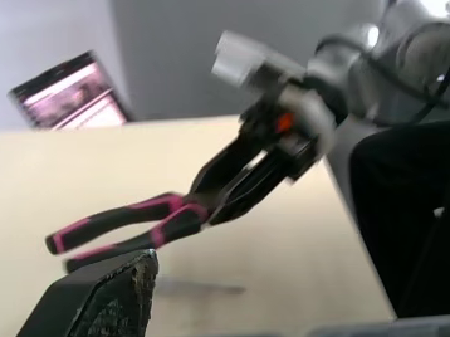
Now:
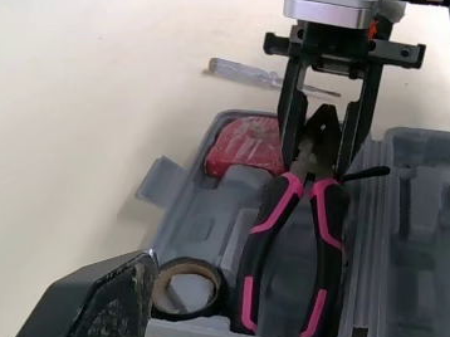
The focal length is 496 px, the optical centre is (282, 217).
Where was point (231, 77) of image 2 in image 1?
hidden
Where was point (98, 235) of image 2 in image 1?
out of view
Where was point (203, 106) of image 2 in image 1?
hidden
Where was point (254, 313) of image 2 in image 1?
out of view
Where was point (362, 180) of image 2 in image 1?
out of view
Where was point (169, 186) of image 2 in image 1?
out of view
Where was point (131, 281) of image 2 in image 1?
on the gripper
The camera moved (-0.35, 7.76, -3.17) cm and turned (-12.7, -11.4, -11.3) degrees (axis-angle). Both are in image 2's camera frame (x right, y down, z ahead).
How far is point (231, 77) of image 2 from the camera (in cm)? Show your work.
Match in image 1: hidden, so can't triangulate
Estimated depth ≈ 45.7 cm
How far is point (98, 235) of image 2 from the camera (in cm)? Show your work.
Match in image 1: out of view, so can't triangulate
Estimated depth ≈ 30.9 cm
